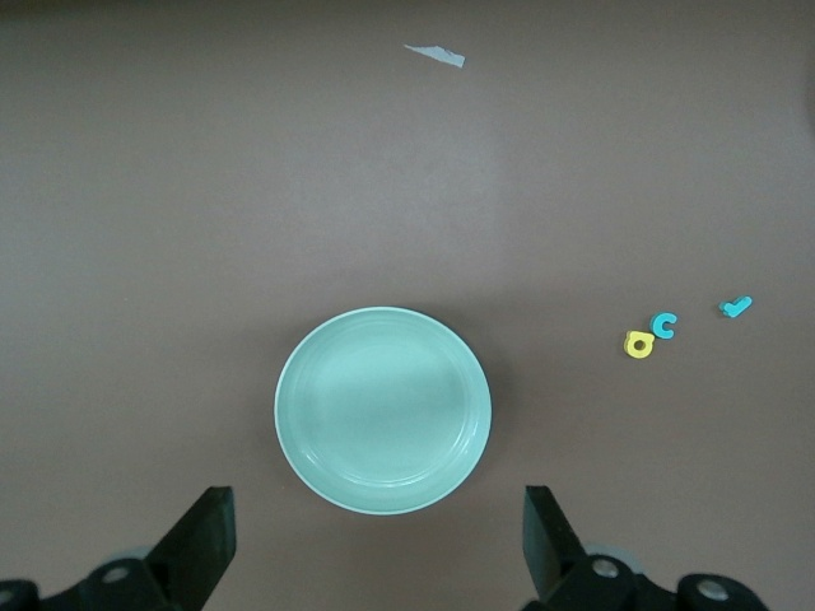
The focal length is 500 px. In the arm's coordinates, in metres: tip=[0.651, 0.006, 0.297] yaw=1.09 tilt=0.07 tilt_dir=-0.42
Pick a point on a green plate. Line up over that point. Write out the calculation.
Green plate: at (383, 413)
Spot straight below the gripper: (399, 328)
Gap right in the picture: about -0.016 m
Gap up in the picture: about -0.082 m
Picture right, in the arm's axes = (cos(yaw), sin(yaw)) = (cos(1.09), sin(1.09)) = (0.462, 0.887)
Picture up, in the arm's axes = (-sin(yaw), cos(yaw)) = (-0.887, 0.462)
Move = gap right * picture right + gap up * picture up = -0.016 * (0.462, 0.887) + (-0.082) * (-0.887, 0.462) = (0.065, -0.052) m
New position = tip + move = (0.651, 0.006) + (0.065, -0.052) = (0.716, -0.046) m
Distance to move = sqrt(0.065^2 + (-0.052)^2) = 0.083 m
Lined up already (within 0.02 m)? 0.083 >= 0.02, so no
